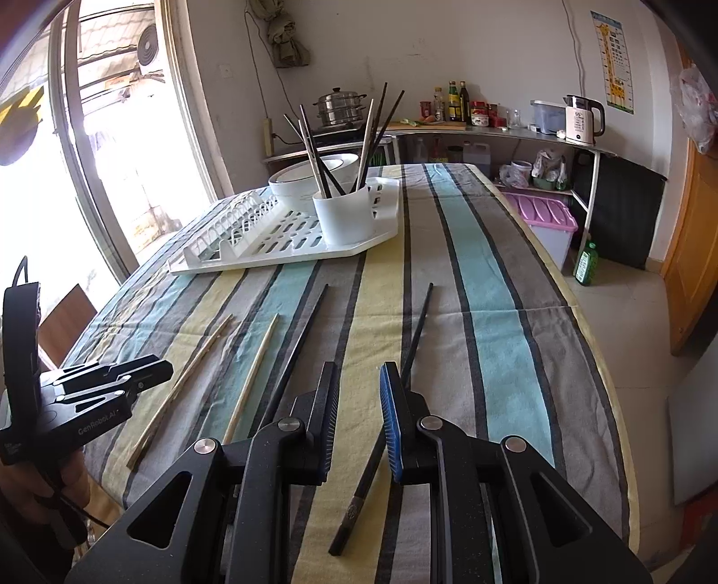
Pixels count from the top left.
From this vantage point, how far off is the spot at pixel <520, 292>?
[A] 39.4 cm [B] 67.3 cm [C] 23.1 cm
[C]
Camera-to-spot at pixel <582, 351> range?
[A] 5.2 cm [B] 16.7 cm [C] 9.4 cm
[B]
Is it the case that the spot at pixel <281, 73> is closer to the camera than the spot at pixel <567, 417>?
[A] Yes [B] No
[B]
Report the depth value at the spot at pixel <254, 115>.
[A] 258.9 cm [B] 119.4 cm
[B]
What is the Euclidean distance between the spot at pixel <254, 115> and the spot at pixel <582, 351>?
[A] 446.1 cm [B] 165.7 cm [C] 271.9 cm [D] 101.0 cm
[B]
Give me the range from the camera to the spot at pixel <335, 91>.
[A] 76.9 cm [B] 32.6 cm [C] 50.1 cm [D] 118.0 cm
[D]
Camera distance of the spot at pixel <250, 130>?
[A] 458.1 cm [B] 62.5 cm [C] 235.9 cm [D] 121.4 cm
[D]
